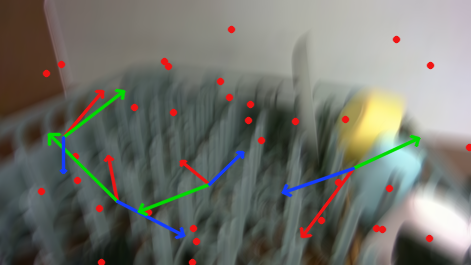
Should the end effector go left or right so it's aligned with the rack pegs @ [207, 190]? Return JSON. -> {"result": "left"}
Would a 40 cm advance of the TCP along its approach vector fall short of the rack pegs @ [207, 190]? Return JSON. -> {"result": false}
